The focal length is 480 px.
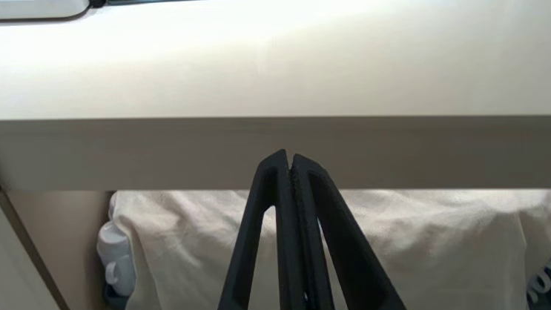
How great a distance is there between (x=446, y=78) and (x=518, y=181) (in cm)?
13.0

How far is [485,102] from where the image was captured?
470 millimetres

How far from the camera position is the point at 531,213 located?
743mm

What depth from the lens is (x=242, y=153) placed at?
1.574ft

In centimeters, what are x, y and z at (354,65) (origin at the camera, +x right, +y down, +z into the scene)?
(8.2, -9.4, 52.5)

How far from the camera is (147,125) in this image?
45.8cm

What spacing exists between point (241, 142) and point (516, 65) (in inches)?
11.79

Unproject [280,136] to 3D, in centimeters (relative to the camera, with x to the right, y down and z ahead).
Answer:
(0.4, -1.7, 46.5)

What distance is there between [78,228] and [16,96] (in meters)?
0.290

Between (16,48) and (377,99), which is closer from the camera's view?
(377,99)

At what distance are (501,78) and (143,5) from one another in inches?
17.75

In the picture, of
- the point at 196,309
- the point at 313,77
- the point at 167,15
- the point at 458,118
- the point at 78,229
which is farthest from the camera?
the point at 196,309

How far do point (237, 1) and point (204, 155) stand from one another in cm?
27.5

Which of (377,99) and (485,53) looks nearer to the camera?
(377,99)

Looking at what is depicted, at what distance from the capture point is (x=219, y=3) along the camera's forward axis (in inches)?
26.00

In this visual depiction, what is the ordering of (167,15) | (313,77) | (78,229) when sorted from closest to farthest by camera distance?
(313,77) → (167,15) → (78,229)

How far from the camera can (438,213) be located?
761 mm

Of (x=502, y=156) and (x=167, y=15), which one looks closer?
(x=502, y=156)

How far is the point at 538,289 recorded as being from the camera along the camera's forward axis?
0.807 metres

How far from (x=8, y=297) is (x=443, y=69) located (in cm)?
63.0

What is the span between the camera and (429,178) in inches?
19.90

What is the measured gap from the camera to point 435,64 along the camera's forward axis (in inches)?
20.69

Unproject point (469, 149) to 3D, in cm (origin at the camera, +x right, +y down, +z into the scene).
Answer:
(18.7, -0.5, 48.0)
